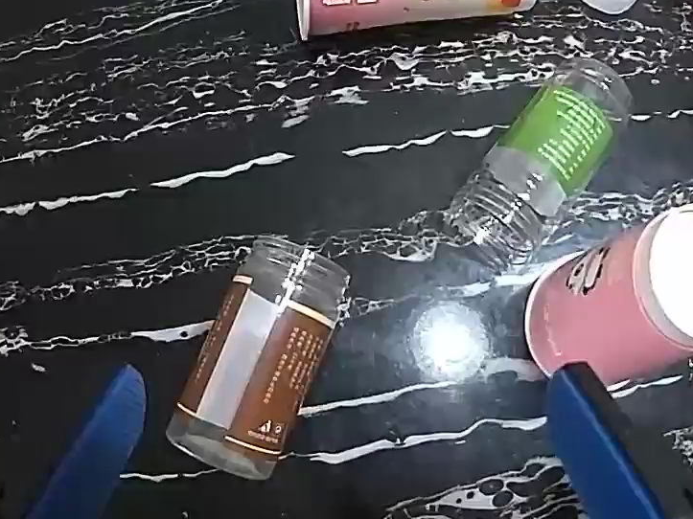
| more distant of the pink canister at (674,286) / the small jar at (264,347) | small jar |
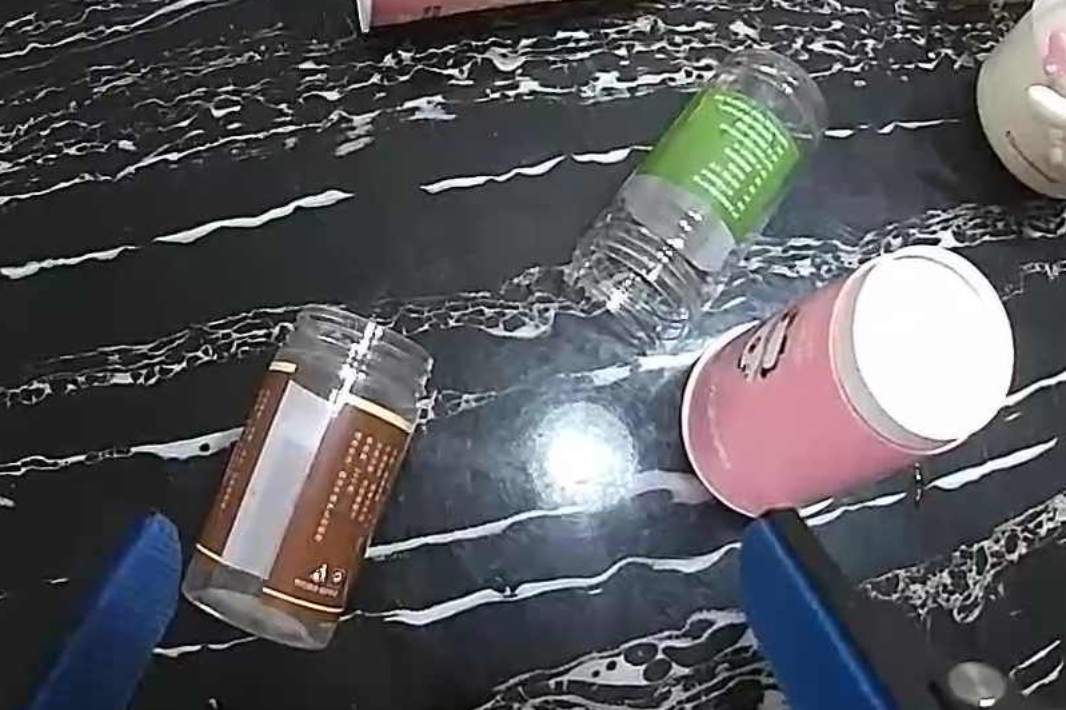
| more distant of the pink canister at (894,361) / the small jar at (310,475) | small jar |
